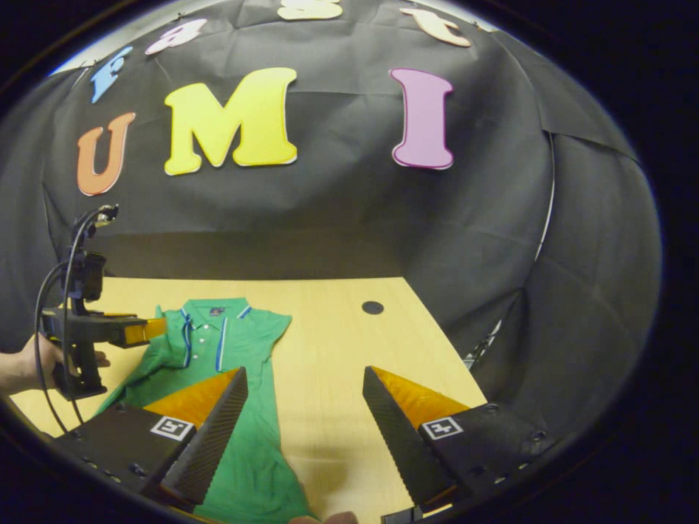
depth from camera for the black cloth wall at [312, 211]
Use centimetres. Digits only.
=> 52.7
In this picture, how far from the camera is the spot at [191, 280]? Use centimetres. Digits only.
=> 58.6
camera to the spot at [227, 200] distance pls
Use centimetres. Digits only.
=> 47.6
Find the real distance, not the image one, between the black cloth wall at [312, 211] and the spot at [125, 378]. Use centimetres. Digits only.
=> 57.1
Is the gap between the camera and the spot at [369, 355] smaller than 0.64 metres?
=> Yes
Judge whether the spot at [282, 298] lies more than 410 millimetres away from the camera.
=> Yes
